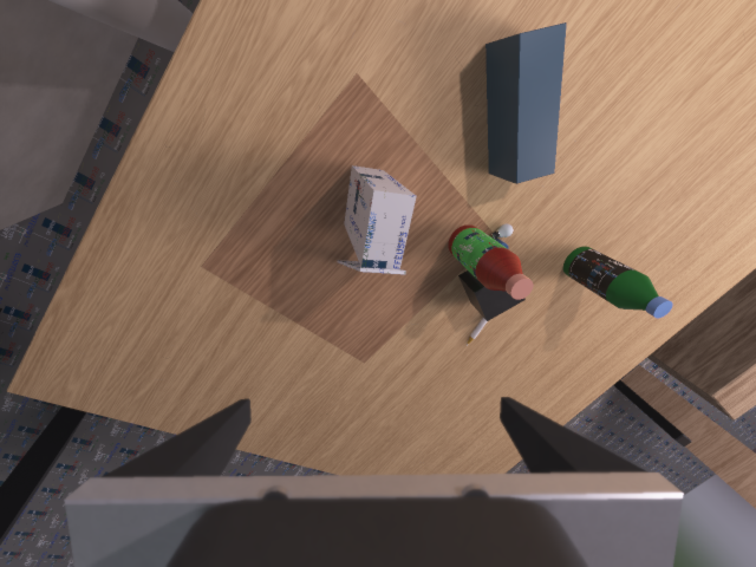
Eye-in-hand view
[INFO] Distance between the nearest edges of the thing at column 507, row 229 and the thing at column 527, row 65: 0.085 meters
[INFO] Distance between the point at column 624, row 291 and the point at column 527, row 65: 0.361 meters
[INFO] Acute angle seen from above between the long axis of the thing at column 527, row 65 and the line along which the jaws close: 78 deg
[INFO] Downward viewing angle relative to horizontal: 58 deg
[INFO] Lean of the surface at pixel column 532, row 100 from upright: 90 deg
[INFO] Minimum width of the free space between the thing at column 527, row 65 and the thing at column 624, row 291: 0.212 meters
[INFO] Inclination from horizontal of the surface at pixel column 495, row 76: 90 deg
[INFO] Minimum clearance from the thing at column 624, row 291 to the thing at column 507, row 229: 0.151 meters
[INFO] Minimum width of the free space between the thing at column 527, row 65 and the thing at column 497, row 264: 0.081 meters
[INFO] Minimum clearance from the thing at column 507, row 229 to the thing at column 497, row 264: 0.012 meters
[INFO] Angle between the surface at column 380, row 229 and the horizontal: 0 deg
